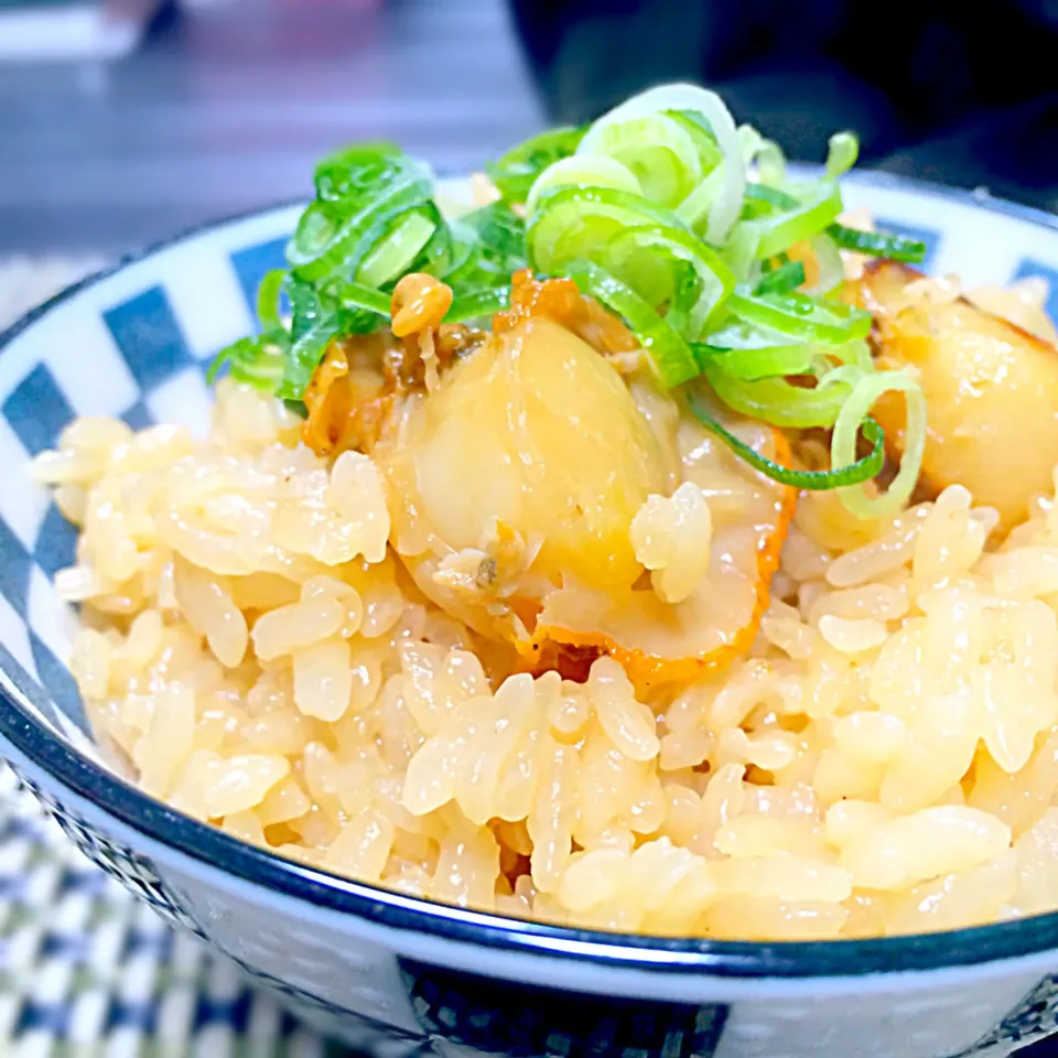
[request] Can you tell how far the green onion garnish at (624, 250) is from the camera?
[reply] Roughly 14.6 centimeters.
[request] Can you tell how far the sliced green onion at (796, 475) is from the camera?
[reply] Roughly 14.0 centimeters.
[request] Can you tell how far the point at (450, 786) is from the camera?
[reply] Roughly 12.7 centimeters.
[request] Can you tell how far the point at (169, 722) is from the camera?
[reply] Roughly 13.7 centimeters.
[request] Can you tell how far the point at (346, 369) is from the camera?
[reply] Roughly 14.5 centimeters.
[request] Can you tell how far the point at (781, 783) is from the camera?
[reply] Roughly 13.4 centimeters.
